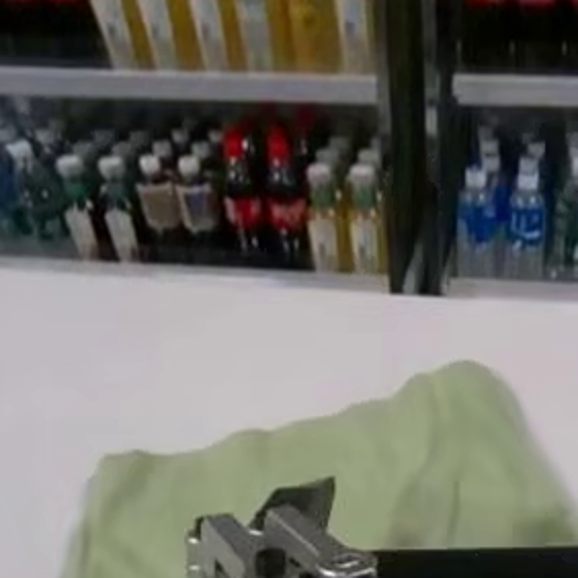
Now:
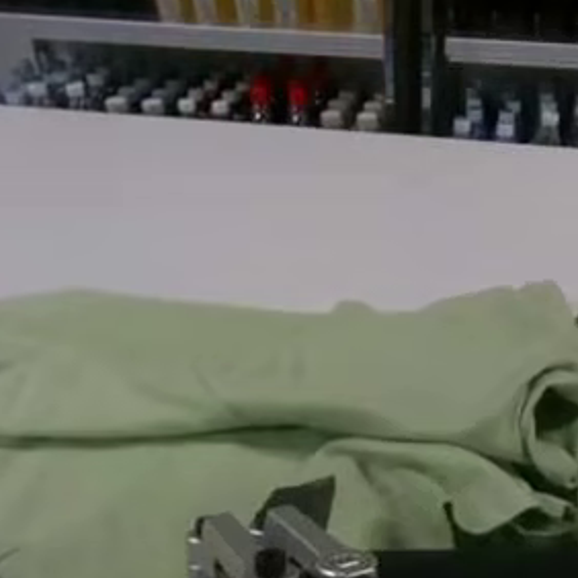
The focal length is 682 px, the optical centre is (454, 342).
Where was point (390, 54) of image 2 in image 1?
[386, 101]
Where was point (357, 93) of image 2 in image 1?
[351, 139]
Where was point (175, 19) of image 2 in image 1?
[129, 64]
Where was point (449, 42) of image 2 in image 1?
[458, 80]
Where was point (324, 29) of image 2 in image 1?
[309, 72]
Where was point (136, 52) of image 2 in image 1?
[97, 98]
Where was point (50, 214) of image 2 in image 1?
out of view
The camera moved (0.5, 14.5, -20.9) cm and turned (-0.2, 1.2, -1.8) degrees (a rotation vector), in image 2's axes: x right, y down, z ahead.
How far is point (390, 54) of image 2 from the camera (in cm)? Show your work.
In image 1: (386, 101)
Lens distortion: small
With the camera's turn undone = (386, 101) rotated by (0.2, -1.2, 1.8) degrees = (379, 96)
Shift in y = 96 - 54 = 42 px
Pixels from centre = 96 - 342 = -246 px
Depth = (focal length * move down - pixels from centre * move ahead) / shift = (682 * 14.5 - (-246) * (-20.9)) / 42 = (9889 - 5141.4) / 42 = 4747.6 / 42 = 113.0 cm
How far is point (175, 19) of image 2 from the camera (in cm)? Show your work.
In image 1: (129, 64)
Lens distortion: small
With the camera's turn undone = (129, 64) rotated by (0.2, -1.2, 1.8) degrees = (120, 48)
Shift in x = 120 - 175 = -55 px
Pixels from centre = 120 - 454 = -334 px
Depth = (focal length * move right - pixels from centre * move ahead) / shift = (682 * 0.5 - (-334) * (-20.9)) / (-55) = (341 - 6980.6) / (-55) = -6639.6 / (-55) = 120.7 cm
